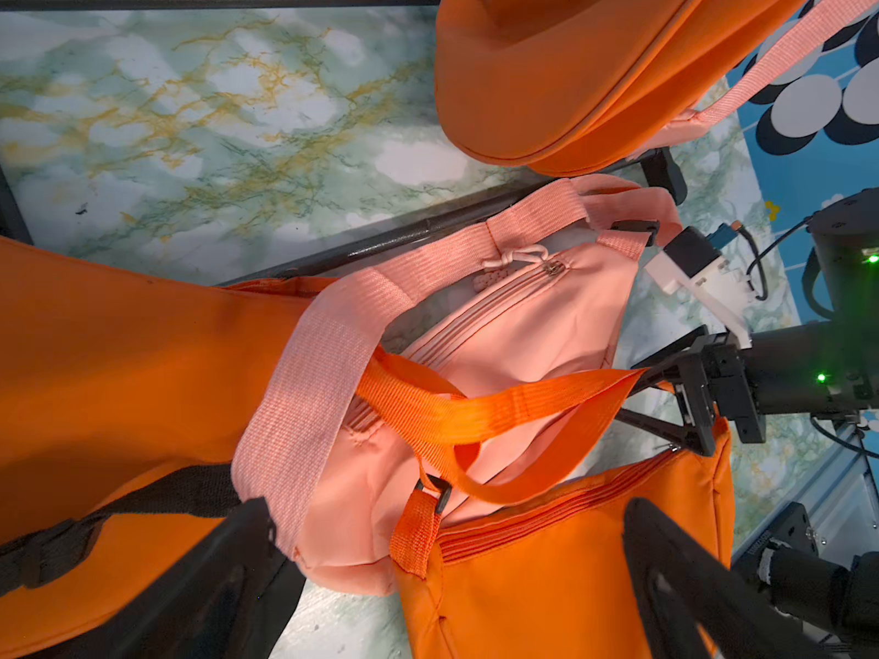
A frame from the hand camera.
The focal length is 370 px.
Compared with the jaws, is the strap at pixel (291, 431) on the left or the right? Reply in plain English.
I'd say left.

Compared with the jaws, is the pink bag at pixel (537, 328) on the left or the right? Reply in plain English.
I'd say right.

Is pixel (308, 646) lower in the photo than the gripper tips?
Yes.

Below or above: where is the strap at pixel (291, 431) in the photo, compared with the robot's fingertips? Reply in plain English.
The strap at pixel (291, 431) appears above the robot's fingertips in the photo.

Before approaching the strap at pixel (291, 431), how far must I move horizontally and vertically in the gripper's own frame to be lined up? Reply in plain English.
Aligning the claw with the strap at pixel (291, 431) in gripper coordinates takes 68 mm left and 36 mm down.

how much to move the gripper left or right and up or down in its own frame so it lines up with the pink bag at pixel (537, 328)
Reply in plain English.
Aligning the claw with the pink bag at pixel (537, 328) in the tool frame takes 78 mm right and 56 mm down.

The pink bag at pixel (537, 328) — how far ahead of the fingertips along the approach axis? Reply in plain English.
Close to 192 mm.

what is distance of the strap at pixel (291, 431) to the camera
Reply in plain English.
The strap at pixel (291, 431) sits about 170 mm away.

